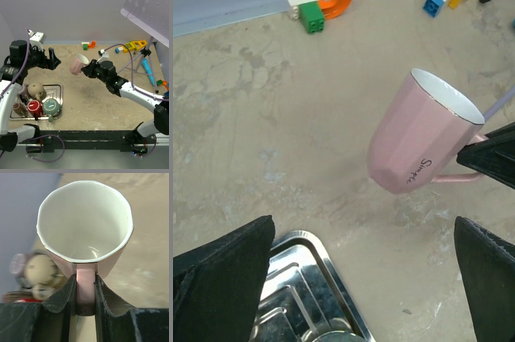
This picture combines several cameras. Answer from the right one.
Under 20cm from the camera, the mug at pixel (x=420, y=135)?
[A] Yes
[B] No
B
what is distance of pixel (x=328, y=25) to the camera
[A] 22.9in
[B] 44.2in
A
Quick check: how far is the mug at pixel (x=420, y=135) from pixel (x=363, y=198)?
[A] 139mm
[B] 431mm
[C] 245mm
C
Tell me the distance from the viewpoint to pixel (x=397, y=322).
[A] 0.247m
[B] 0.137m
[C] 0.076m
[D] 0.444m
D
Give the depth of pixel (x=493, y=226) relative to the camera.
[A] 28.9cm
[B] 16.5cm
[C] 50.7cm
C
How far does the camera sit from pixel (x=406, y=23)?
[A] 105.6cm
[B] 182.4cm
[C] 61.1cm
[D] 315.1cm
C
